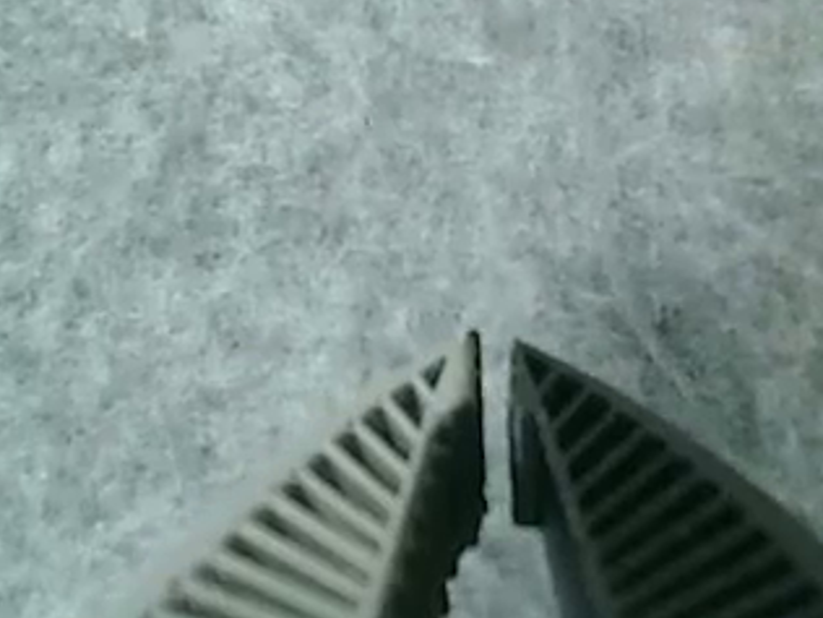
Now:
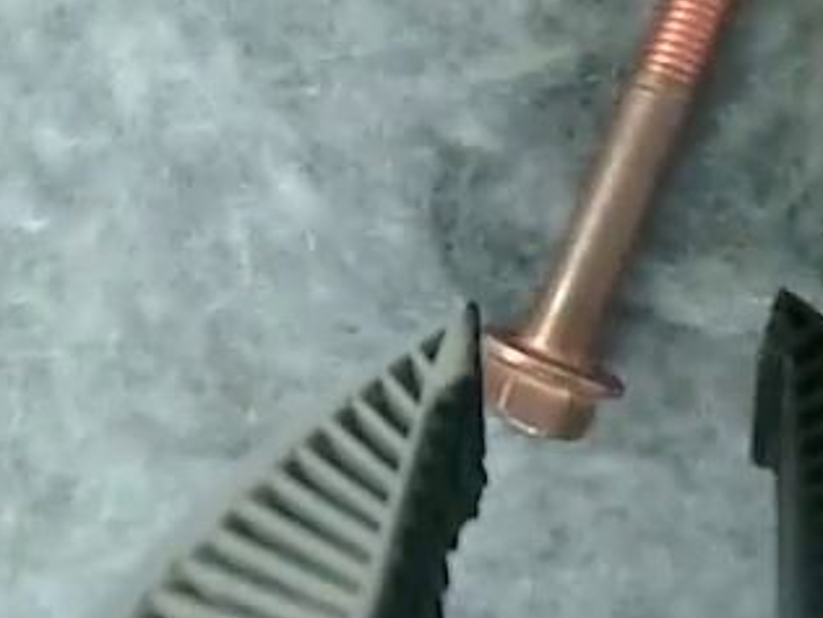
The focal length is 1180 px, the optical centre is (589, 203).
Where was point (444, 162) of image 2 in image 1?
out of view
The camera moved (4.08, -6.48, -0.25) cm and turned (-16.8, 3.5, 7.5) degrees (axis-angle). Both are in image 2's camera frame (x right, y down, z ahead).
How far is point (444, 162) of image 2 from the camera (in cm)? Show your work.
In image 1: out of view, so can't triangulate
Estimated depth ~ 15.1 cm
